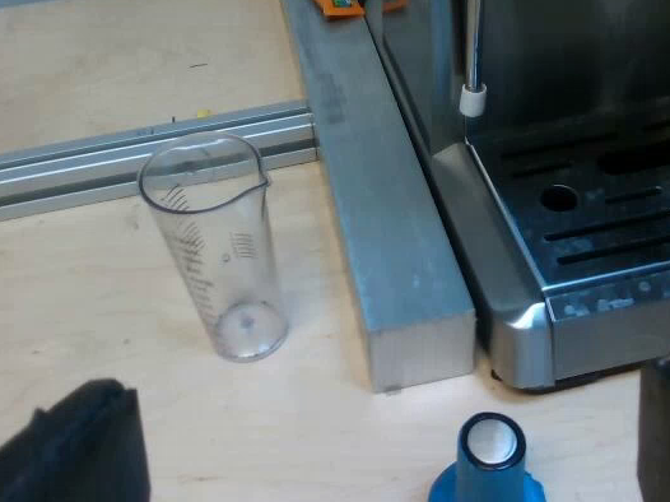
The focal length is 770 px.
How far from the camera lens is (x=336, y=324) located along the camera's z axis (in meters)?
0.413

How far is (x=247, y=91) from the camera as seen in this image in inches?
22.28

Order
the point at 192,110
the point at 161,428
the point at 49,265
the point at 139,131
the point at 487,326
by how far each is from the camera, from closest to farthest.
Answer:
the point at 487,326 → the point at 161,428 → the point at 49,265 → the point at 139,131 → the point at 192,110

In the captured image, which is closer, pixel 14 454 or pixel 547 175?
pixel 14 454

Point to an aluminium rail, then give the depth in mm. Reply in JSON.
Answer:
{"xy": [105, 159], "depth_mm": 484}

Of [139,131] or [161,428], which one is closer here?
[161,428]

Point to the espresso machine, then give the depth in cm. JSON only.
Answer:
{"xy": [615, 46], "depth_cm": 39.6}

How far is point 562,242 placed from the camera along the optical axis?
1.180 feet

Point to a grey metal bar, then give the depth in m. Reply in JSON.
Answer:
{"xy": [380, 205], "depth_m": 0.399}

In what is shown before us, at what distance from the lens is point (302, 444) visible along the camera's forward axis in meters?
0.366

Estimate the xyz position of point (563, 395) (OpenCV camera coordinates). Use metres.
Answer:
(0.110, 0.070, 0.369)

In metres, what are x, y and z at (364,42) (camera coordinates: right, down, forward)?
(0.020, -0.135, 0.504)

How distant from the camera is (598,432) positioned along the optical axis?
0.354m

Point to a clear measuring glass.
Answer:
(215, 247)

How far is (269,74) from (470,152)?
22.0 cm

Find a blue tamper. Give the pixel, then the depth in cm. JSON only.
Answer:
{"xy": [488, 488], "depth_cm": 28.2}

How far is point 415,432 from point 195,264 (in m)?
0.129

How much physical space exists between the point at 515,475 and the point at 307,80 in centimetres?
28.8

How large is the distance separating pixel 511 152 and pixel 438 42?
0.232ft

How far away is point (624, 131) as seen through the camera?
41.0cm

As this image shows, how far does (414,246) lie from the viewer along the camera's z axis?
0.376m

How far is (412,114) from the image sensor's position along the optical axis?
1.462ft
